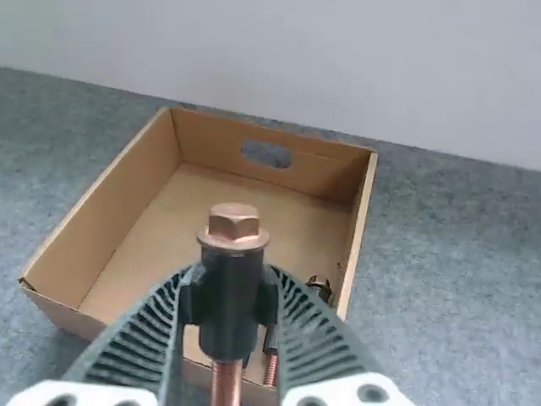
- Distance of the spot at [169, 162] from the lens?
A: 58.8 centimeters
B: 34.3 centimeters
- B: 34.3 centimeters
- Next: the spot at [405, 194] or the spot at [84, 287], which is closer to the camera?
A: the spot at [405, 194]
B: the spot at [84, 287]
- B: the spot at [84, 287]
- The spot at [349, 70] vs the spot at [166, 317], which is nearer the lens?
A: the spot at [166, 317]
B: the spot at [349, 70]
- A: the spot at [166, 317]
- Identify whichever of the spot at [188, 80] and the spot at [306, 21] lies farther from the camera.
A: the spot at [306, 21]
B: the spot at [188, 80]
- B: the spot at [188, 80]
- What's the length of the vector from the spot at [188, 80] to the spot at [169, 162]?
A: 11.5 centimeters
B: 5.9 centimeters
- A: 11.5 centimeters
